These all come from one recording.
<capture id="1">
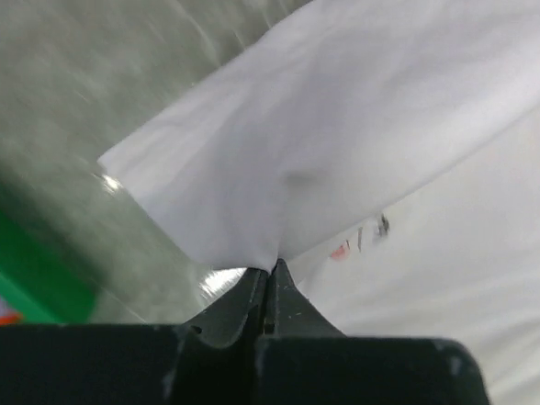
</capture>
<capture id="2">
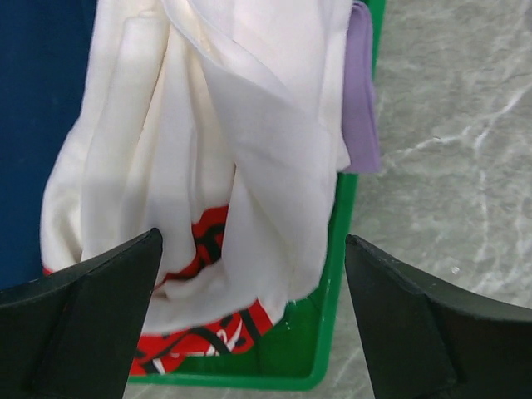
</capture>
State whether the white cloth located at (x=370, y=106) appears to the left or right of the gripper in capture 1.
right
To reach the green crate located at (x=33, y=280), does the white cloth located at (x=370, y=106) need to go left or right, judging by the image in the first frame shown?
left
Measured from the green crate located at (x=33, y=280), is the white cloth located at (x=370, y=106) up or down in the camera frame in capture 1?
up
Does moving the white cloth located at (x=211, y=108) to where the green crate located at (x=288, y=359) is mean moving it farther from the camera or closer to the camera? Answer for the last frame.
farther
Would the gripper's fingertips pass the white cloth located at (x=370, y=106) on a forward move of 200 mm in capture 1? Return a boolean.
true
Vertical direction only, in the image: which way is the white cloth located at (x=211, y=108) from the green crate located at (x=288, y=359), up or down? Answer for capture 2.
up
